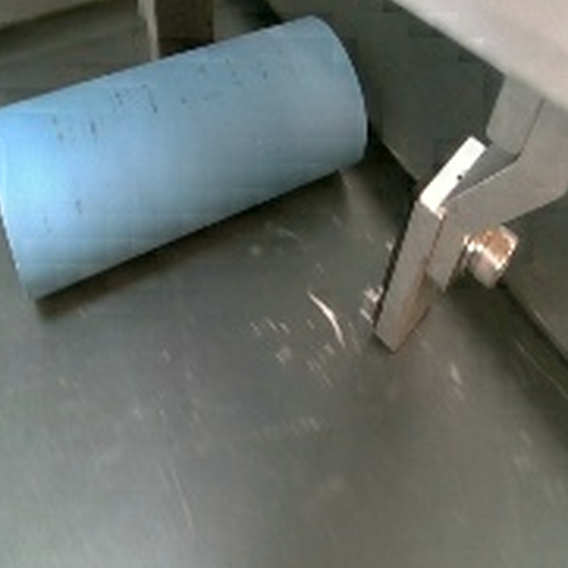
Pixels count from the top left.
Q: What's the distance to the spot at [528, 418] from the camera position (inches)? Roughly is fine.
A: 5 in
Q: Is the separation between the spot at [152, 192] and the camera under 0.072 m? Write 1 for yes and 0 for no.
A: 0
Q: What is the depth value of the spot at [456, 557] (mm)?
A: 107 mm
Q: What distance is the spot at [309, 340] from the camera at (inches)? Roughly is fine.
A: 5 in
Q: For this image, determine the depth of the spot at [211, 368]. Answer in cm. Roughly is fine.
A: 12 cm
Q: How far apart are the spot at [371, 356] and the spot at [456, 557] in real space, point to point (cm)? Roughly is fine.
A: 4 cm
